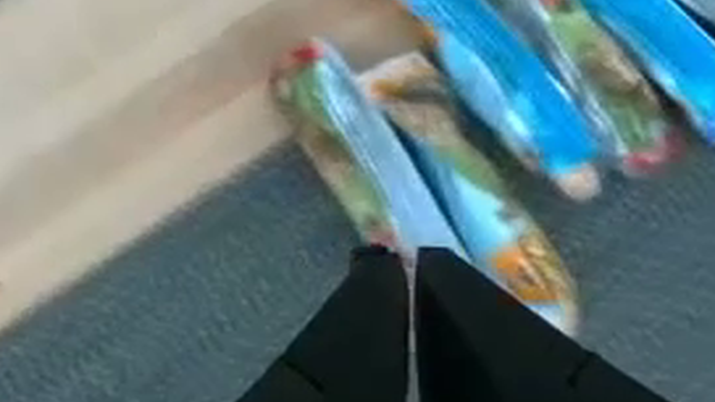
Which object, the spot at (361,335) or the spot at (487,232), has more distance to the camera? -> the spot at (487,232)
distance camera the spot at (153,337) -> 35.2 cm
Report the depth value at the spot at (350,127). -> 35.0 cm
